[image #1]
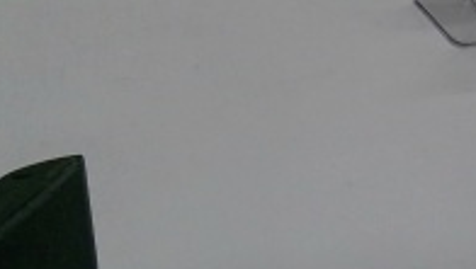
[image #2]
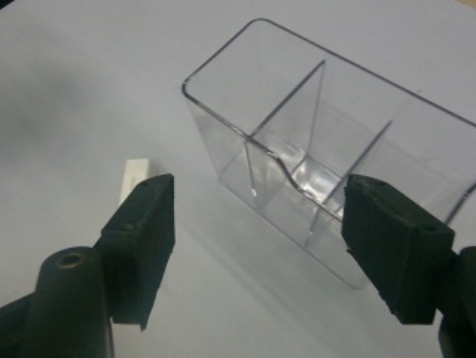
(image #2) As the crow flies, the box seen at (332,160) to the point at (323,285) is 0.088 m.
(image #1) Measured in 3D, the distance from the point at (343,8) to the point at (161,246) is 0.208 m.
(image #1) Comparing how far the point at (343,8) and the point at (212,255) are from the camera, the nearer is the point at (212,255).
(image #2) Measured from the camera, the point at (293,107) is 0.195 m away.
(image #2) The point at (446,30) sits 0.274 m from the camera.
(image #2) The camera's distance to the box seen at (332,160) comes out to 0.237 m.
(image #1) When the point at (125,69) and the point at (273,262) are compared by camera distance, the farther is the point at (125,69).
